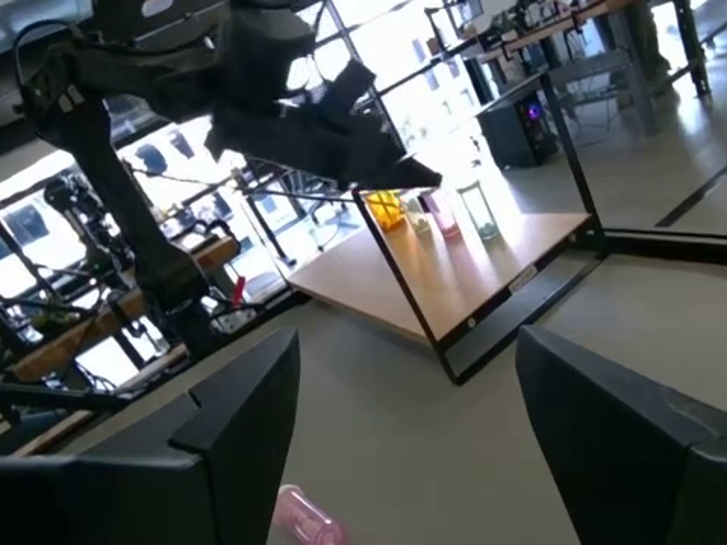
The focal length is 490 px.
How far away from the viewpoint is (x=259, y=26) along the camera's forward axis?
1.275 ft

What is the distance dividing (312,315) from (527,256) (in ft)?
1.208

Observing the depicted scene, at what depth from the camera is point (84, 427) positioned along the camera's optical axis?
703 millimetres

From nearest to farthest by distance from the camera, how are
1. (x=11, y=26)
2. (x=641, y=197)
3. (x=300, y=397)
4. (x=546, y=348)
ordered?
(x=546, y=348), (x=300, y=397), (x=641, y=197), (x=11, y=26)

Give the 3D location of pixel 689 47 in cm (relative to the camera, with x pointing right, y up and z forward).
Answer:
(209.5, 144.3, 307.7)

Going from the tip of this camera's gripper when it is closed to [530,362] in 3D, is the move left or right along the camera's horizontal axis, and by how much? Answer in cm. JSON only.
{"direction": "right", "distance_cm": 2.1}

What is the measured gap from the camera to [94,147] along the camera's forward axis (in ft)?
2.012

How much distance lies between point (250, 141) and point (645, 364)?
14.35 inches

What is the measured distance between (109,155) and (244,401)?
2.138ft

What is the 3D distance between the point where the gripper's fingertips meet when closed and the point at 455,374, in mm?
318

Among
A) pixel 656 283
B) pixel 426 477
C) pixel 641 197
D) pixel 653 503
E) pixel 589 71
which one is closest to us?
pixel 653 503

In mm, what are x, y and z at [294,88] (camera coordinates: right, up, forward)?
(-60, 161, 432)

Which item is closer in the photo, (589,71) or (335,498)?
(335,498)

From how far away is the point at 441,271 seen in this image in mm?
506

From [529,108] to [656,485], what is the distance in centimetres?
330.6

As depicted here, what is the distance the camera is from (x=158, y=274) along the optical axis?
665 millimetres

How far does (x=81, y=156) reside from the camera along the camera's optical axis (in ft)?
2.008

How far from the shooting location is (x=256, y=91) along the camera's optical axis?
1.376ft

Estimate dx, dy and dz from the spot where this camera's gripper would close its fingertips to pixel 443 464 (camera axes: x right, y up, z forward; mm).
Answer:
(41, -113, 227)

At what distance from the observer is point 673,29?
3.073 metres

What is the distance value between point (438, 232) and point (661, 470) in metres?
0.562

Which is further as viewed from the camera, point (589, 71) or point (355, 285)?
point (589, 71)

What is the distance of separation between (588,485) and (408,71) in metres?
3.501

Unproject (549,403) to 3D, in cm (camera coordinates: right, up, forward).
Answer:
(3.5, -2.5, 9.2)

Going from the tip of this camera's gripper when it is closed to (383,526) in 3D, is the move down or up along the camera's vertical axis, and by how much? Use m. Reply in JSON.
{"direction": "down", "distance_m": 0.144}

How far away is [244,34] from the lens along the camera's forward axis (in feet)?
1.267
